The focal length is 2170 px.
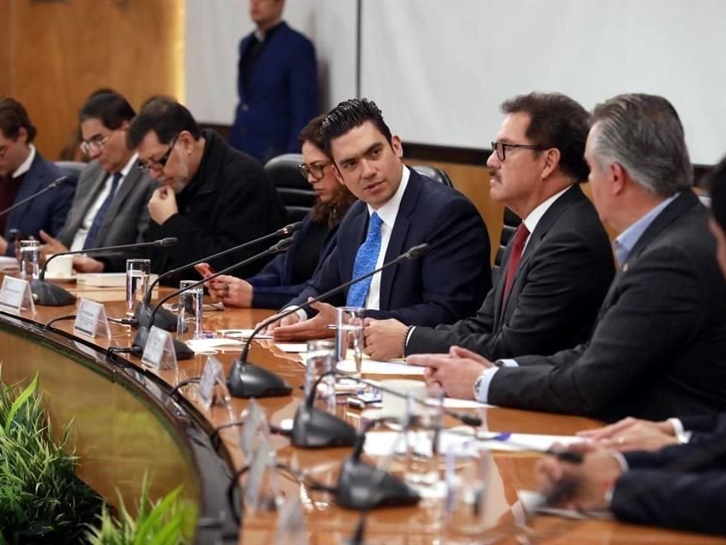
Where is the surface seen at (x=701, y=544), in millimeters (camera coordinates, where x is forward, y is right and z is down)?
(2850, 446, 358)

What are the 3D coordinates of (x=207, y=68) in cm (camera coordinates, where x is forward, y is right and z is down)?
(1277, -92, -120)

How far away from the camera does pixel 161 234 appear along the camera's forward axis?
7.58 meters

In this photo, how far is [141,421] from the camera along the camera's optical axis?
4.61 m

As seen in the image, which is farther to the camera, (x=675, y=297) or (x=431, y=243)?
(x=431, y=243)

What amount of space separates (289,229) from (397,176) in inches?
26.0

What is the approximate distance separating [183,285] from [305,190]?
2571 mm

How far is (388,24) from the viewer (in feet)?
31.0

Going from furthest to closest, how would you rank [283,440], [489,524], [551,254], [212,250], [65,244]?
[65,244] → [212,250] → [551,254] → [283,440] → [489,524]

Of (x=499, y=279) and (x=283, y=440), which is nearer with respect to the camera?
(x=283, y=440)

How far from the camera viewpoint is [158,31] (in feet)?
45.8

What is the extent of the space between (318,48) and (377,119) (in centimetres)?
497

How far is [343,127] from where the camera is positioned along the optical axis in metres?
6.04

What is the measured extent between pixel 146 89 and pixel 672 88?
7911mm

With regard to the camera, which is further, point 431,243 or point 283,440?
point 431,243

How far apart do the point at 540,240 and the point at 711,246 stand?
1.19m

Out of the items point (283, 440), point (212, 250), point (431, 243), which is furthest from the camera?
point (212, 250)

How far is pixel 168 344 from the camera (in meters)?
4.77

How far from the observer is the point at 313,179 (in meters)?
6.85

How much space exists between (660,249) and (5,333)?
8.95 ft

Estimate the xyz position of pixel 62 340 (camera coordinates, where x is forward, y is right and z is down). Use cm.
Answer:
(557, -77, 17)

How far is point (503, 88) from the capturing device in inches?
317

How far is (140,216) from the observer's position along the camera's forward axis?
28.3 ft
